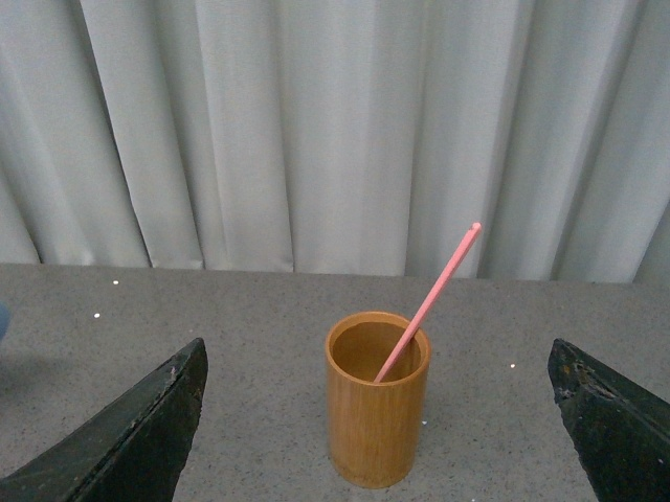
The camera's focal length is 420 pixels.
State the up/down offset of the wooden holder @ (373, 417) from the gripper's pointing line in the end effector's frame. Answer in mm. Roughly is fine.

181 mm down.

Could you tell me how far to the left or right the salmon-pink chopstick @ (471, 235) is from the fingers, in mm? Roughly is fine.

90 mm to the right.

Along the approach direction, how far must the gripper still advance to reach the wooden holder @ (373, 417), in mm? Roughly is fine.

125 mm.

What advance is still needed to bring the fingertips level with the salmon-pink chopstick @ (471, 235), in mm? Roughly is fine.

191 mm.

Give the horizontal offset in the image from the fingertips to the wooden holder @ (373, 417). Answer in mm. Roughly is fine.

19 mm to the right.

